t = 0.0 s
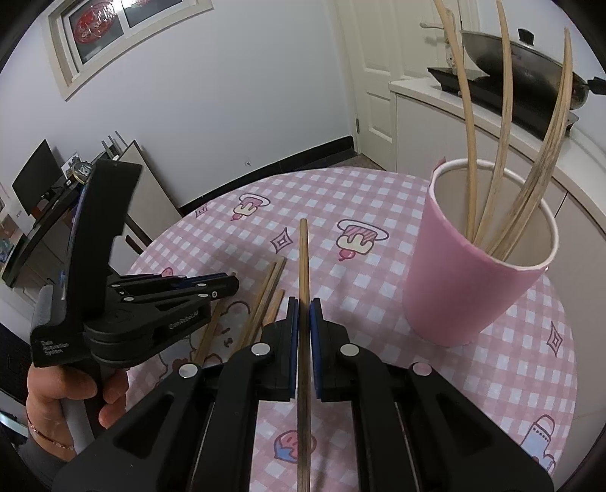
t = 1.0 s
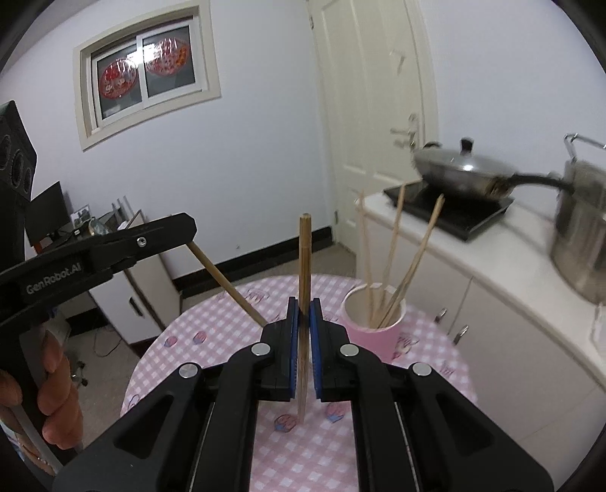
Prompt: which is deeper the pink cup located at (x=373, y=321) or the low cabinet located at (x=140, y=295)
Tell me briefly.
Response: The low cabinet lies farther out.

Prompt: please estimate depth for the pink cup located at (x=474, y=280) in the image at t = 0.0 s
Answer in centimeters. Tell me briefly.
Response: 8.0 centimetres, roughly.

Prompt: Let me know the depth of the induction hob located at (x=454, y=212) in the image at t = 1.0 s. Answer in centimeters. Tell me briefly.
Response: Around 45.0 centimetres.

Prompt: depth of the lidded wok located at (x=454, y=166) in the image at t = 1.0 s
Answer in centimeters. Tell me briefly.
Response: Somewhere near 41.2 centimetres.

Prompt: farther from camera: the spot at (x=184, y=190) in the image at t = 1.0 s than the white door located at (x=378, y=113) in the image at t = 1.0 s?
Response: yes

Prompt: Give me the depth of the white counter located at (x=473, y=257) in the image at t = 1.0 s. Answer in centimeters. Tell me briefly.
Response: Close to 36.7 centimetres.

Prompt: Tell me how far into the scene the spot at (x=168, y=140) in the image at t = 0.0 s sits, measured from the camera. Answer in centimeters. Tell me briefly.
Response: It's roughly 115.4 centimetres from the lens.

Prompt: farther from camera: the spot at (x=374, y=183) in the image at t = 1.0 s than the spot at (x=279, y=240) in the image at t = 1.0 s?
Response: no

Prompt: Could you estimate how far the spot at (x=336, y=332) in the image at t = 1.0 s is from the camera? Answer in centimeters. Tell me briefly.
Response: The spot at (x=336, y=332) in the image at t = 1.0 s sits about 9.4 centimetres away.

